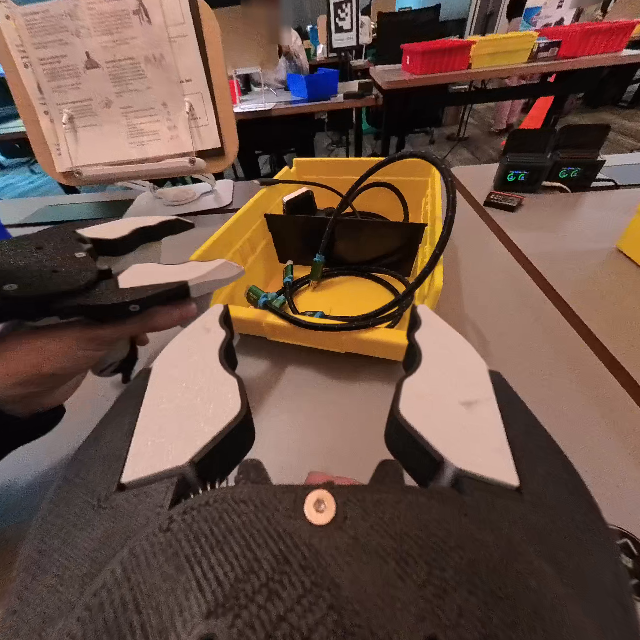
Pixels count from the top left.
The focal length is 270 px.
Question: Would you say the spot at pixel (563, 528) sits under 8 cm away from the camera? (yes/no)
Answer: yes

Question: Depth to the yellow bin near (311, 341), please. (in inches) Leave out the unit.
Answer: 9.8

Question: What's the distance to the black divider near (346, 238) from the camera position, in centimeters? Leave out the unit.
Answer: 33.2

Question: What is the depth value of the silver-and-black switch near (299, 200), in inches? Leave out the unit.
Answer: 12.9

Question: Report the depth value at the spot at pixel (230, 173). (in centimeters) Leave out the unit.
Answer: 261.6

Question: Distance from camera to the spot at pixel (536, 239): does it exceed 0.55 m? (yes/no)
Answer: no

